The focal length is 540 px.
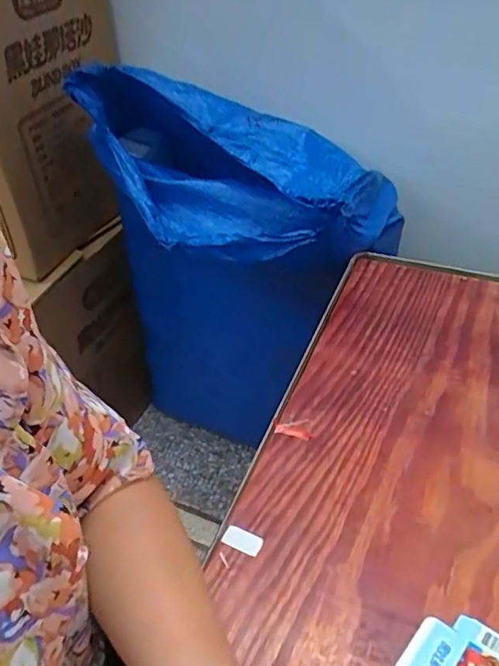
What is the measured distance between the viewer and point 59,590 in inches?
10.59

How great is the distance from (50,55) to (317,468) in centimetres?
77.3

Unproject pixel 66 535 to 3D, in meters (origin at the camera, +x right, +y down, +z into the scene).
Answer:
(-0.080, 0.088, 0.233)

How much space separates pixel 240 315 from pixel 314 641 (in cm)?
70.8

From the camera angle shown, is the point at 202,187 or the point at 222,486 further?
the point at 222,486

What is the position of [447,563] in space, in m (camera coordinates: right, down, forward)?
(0.153, 0.179, 0.415)

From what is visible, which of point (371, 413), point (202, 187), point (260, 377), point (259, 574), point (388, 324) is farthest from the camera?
point (260, 377)

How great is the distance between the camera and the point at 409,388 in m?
0.560

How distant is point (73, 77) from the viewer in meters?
0.771

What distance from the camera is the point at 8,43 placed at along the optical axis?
2.511 feet

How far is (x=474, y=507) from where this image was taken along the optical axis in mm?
452

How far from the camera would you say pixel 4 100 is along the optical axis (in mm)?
766

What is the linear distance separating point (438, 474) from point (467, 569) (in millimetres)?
86

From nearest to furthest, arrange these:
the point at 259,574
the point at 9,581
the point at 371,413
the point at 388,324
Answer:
the point at 9,581 → the point at 259,574 → the point at 371,413 → the point at 388,324

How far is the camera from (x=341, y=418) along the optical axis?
534 millimetres

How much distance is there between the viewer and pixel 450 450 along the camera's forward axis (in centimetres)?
49.7

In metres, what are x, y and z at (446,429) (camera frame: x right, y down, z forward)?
(0.190, 0.093, 0.520)

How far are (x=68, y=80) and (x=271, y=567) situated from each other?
27.61 inches

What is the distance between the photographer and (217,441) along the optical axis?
130.8 cm

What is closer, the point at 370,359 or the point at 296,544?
the point at 296,544

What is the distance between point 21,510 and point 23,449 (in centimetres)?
4.6

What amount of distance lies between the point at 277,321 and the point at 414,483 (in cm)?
55.6
